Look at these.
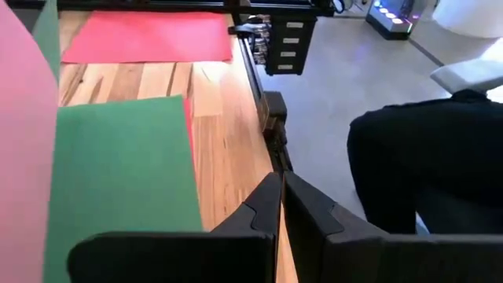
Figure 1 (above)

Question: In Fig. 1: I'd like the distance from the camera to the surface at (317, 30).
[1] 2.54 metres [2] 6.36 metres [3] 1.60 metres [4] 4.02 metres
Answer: 1

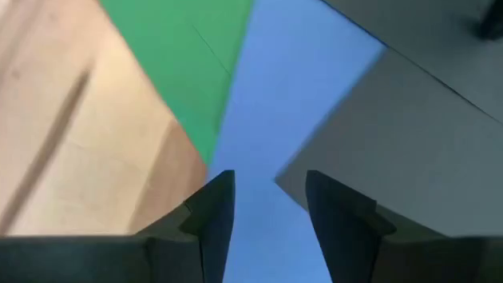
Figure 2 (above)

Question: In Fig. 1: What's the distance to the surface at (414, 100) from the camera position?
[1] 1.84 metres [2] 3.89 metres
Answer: 1

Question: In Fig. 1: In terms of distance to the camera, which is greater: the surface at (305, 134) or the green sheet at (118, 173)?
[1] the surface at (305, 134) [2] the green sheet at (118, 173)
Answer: 1

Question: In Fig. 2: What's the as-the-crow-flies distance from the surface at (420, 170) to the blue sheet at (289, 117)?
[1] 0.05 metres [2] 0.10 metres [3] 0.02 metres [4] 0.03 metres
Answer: 2

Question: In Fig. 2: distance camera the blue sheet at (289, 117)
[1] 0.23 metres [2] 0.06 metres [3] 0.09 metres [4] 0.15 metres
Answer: 4

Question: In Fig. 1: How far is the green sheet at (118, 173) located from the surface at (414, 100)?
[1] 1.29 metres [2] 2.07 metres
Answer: 2

